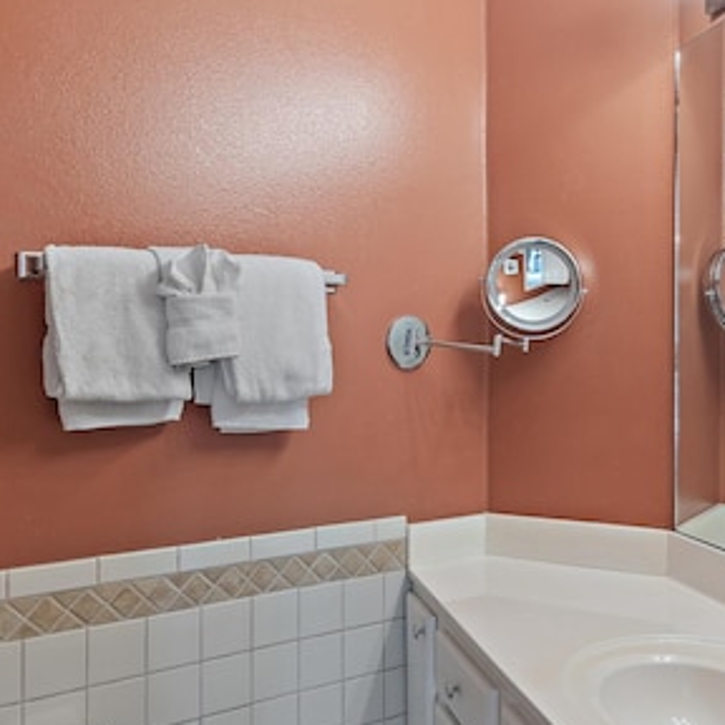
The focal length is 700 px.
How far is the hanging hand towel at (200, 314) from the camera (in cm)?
139.6
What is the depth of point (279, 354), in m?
1.508
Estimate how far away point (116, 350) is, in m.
1.344
